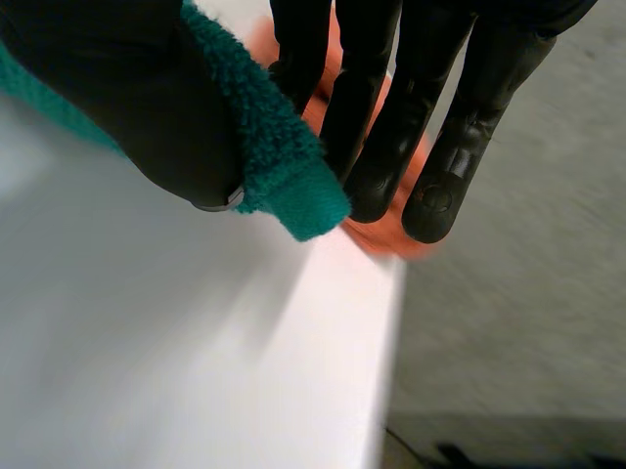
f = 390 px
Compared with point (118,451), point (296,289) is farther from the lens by 92 millimeters.
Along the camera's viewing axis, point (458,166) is 120 millimeters out.
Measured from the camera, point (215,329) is 176 millimeters away.
